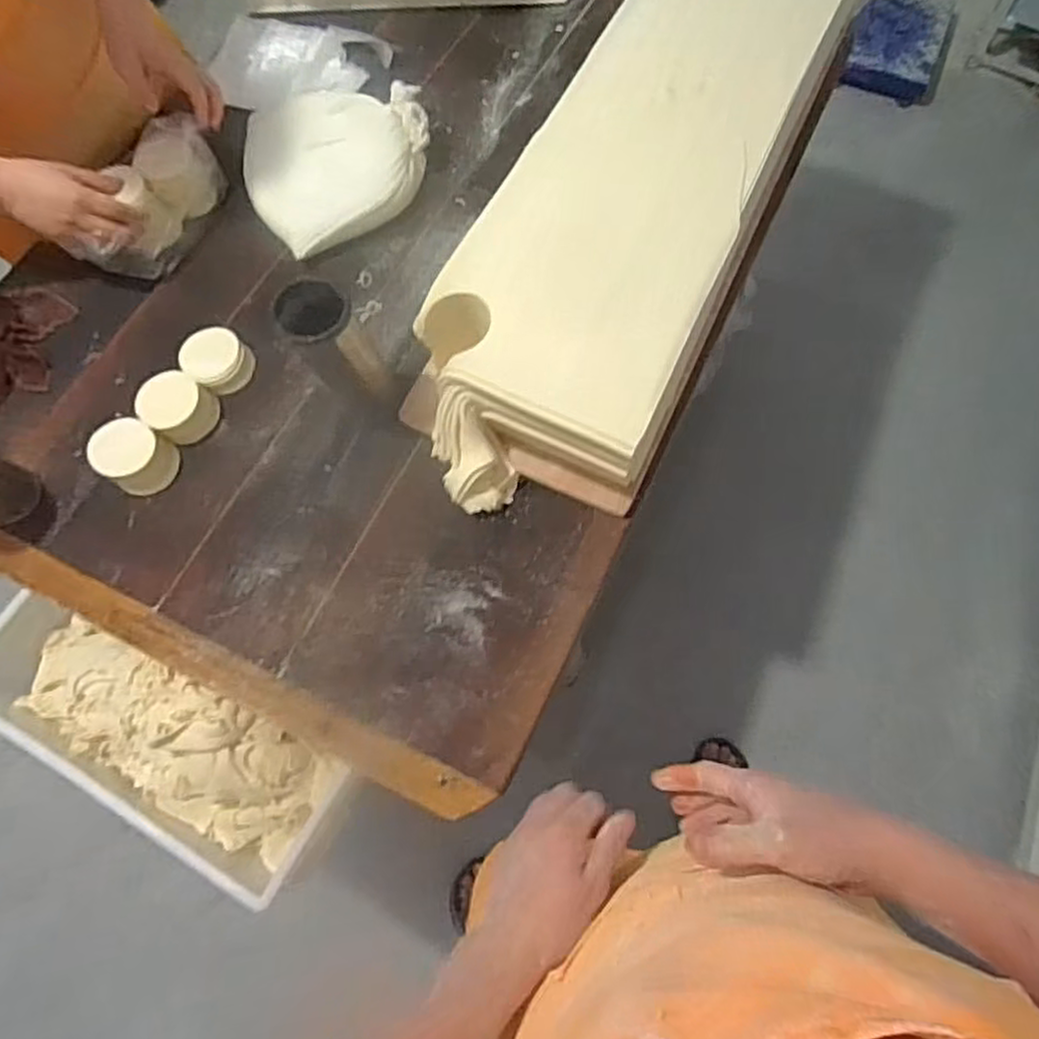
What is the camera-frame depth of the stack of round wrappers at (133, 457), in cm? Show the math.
Edge pixels: (94, 431), (171, 485)
Actual span parallel to the image plane ≈ 10.8 cm
Span in pixels = √((171 - 94)² + (485 - 431)²) = 94 px
Focal length ≈ 700 px
Distance = focal length × actual span / span in pixels = 700 × 10.8 / 94 = 80.4 cm
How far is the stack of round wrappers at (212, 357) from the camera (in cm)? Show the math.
Edge pixels: (191, 334), (245, 388)
Actual span parallel to the image plane ≈ 9.2 cm
Span in pixels = √((245 - 191)² + (388 - 334)²) = 76 px
Distance = focal length × actual span / span in pixels = 700 × 9.2 / 76 = 84.7 cm
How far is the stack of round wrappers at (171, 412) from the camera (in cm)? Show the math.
Edge pixels: (142, 384), (212, 432)
Actual span parallel to the image plane ≈ 10.0 cm
Span in pixels = √((212 - 142)² + (432 - 384)²) = 85 px
Distance = focal length × actual span / span in pixels = 700 × 10.0 / 85 = 82.4 cm
